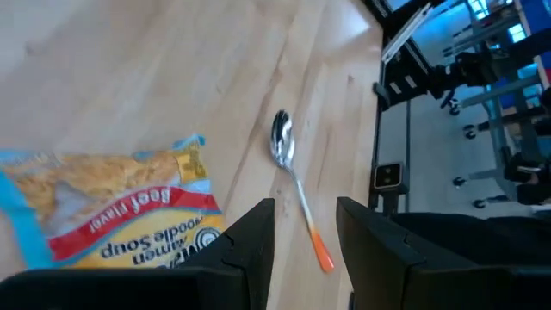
With fake shallow focus locked on the nearest part of the scene, which of the silver spoon @ x=281, y=145 or the yellow-orange ramen noodle packet @ x=109, y=210 would look crisper?
the yellow-orange ramen noodle packet

If the yellow-orange ramen noodle packet @ x=109, y=210 should be pushed toward the silver spoon @ x=281, y=145, do the fingers go on its left or right side in the camera image?
left

Working rightmost-first in the camera view, which should be grasped before the other, the yellow-orange ramen noodle packet @ x=109, y=210 or the silver spoon @ x=281, y=145?
the silver spoon

